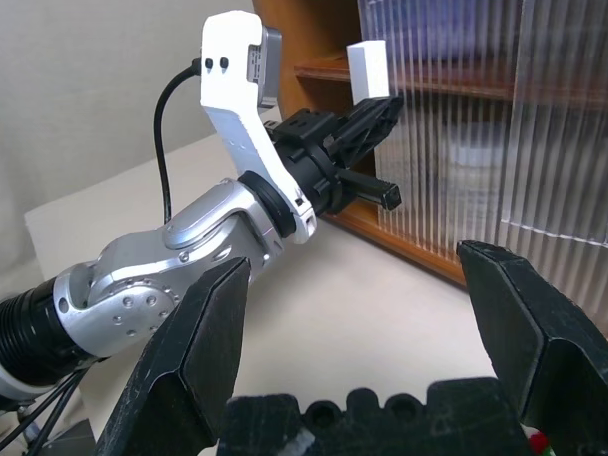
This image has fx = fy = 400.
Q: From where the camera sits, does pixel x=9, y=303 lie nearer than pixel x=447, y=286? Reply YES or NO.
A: YES
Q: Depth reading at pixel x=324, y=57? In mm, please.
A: 359
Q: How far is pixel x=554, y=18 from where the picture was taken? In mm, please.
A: 170
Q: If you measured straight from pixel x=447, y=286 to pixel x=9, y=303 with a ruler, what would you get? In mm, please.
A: 287
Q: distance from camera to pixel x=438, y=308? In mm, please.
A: 284
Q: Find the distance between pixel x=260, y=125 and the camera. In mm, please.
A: 192
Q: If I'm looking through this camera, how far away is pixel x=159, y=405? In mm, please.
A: 65
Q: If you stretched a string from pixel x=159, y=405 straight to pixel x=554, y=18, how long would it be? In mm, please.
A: 209
